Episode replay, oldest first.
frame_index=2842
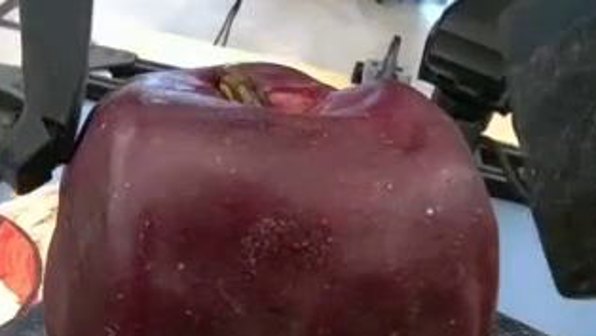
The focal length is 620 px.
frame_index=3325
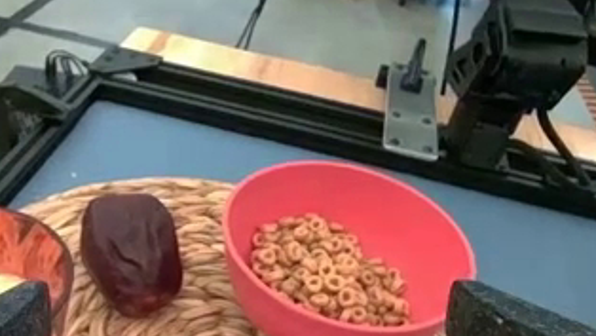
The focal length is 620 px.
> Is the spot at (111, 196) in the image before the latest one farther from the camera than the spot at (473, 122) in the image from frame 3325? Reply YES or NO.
NO.
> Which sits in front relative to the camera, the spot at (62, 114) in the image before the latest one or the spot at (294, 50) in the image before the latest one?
The spot at (62, 114) in the image before the latest one.
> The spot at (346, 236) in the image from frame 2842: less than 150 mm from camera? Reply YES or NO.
YES.
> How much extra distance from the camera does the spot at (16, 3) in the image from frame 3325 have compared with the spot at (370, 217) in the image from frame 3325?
About 2258 mm.
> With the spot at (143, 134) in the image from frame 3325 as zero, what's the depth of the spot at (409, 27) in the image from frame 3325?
About 2692 mm.
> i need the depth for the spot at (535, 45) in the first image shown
About 136 mm.
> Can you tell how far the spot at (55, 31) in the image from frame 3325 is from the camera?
About 2541 mm.
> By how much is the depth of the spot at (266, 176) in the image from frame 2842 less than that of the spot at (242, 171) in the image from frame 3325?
471 mm.
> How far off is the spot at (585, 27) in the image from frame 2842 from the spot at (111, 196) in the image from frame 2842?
About 96 mm.
